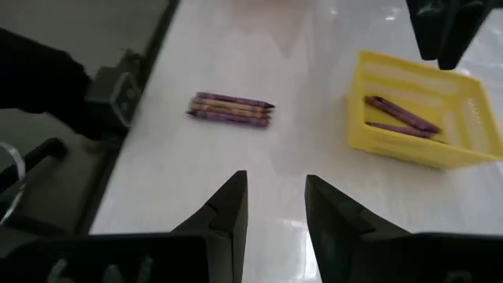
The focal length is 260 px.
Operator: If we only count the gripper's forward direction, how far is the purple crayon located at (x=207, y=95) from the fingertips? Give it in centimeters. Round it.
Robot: 20 centimeters.
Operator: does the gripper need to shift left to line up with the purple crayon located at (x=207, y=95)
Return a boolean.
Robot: True
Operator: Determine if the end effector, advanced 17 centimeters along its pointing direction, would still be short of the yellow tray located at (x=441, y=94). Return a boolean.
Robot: True
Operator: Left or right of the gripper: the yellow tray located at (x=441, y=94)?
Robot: Right.
